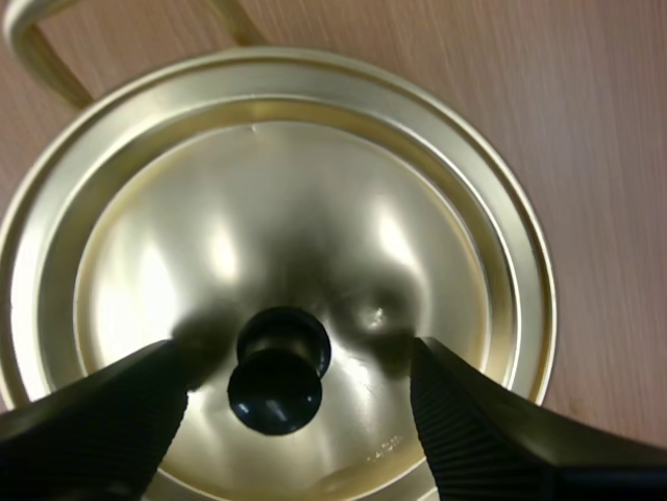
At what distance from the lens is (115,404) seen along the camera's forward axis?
9.6 centimetres

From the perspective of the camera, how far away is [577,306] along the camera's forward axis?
0.20 metres

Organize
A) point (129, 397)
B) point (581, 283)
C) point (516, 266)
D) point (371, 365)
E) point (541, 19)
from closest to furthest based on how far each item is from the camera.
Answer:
point (129, 397) < point (516, 266) < point (371, 365) < point (541, 19) < point (581, 283)

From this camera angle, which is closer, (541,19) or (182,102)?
(182,102)

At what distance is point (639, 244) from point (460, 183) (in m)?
0.13

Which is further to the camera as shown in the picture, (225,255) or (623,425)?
(623,425)

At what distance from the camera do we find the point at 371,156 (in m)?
0.14

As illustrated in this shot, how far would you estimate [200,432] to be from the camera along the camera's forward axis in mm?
151

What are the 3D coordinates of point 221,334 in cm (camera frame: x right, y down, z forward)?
(-4.3, 3.1, 14.6)

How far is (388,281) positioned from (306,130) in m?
0.06

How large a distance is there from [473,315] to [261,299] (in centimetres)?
7.5

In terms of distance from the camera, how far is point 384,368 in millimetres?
150

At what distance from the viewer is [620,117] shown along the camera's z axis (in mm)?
182

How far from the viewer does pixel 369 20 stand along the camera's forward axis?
6.74 inches

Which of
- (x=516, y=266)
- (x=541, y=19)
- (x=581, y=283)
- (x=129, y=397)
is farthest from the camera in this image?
(x=581, y=283)

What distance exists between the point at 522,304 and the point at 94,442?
0.12m

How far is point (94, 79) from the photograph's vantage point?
0.17 metres

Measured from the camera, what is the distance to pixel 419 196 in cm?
13.7

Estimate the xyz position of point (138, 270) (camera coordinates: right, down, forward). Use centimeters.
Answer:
(-7.1, 0.7, 14.1)

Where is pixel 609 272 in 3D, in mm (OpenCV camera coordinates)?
(133, 11, 199)

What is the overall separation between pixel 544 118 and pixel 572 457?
0.16 metres

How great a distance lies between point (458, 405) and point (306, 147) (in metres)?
0.09
